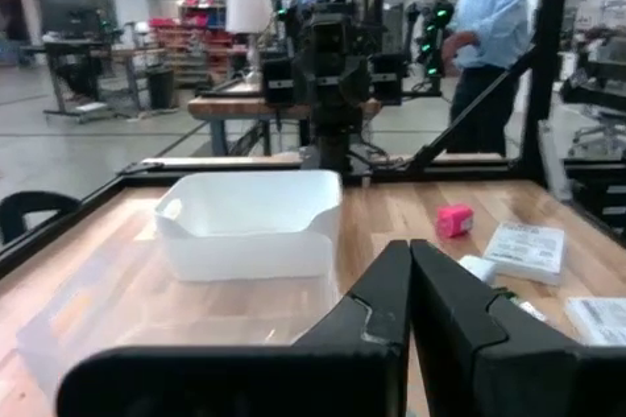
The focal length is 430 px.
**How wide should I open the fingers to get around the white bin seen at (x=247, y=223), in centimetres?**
About 18.7 centimetres

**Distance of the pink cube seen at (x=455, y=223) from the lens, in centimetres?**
About 56.9 centimetres

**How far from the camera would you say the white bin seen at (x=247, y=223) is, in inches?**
About 22.7 inches

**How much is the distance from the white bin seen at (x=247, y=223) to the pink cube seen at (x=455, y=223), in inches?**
About 11.0 inches

